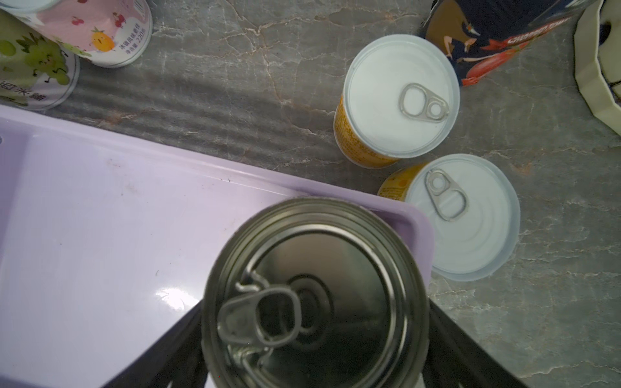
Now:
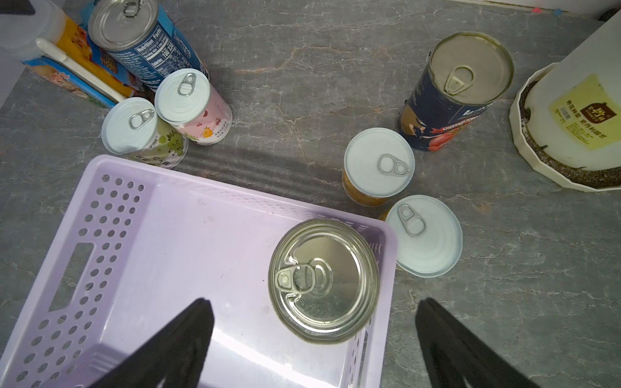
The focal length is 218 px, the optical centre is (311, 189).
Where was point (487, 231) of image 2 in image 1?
[524, 200]
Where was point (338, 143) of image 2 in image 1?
[327, 70]
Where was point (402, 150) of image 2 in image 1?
[439, 78]
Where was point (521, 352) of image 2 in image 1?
[544, 344]
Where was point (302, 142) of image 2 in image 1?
[272, 67]
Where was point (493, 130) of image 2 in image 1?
[549, 56]
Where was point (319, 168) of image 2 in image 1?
[299, 110]
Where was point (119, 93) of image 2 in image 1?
out of view
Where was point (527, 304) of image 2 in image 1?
[559, 289]
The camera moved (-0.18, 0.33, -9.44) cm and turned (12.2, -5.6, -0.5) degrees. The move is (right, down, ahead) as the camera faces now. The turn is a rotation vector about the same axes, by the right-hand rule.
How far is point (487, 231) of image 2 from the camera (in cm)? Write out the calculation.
In image 1: (524, 200)
Lens distortion: small
Corrected for the turn = (524, 200) rotated by (-12.2, 5.6, 0.5) degrees = (580, 254)
Parallax in x = 580 - 487 = 93 px
Pixels from centre = 580 - 311 = 269 px
Depth = (focal length * move right - pixels from centre * move ahead) / parallax = (218 * (-0.18) - 269 * (-9.44)) / 93 = (-39.24 - (-2539.36)) / 93 = 2500.12 / 93 = 26.9 cm
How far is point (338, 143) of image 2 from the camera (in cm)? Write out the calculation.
In image 1: (327, 70)
Lens distortion: small, but non-square pixels can throw off triangulation
Depth by eye: about 30.9 cm
